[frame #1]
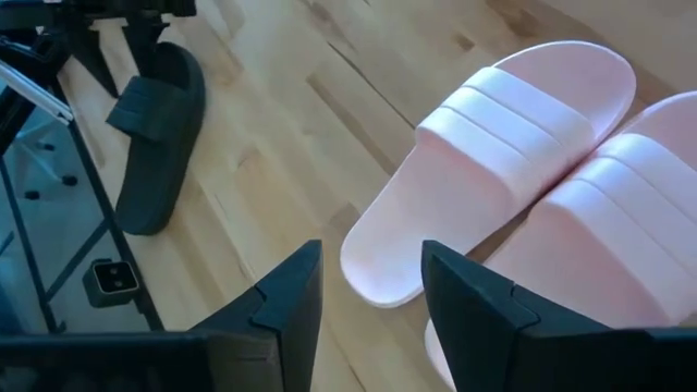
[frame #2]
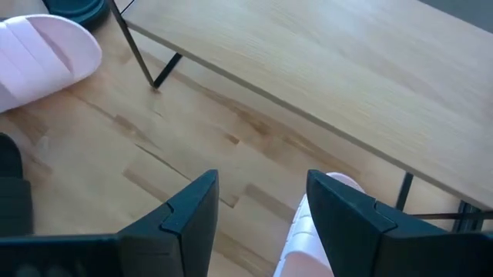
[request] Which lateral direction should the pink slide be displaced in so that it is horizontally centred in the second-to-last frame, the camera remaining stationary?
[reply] left
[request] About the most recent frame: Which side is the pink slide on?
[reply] left
